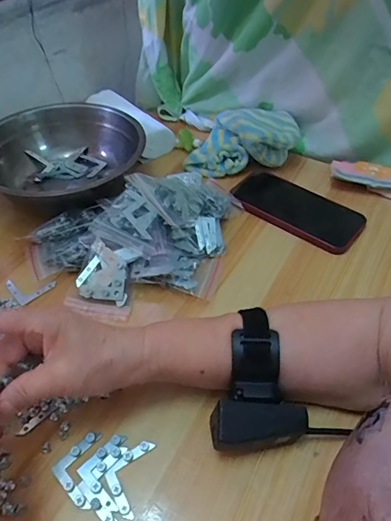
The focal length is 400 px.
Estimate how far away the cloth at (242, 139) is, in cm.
56.7
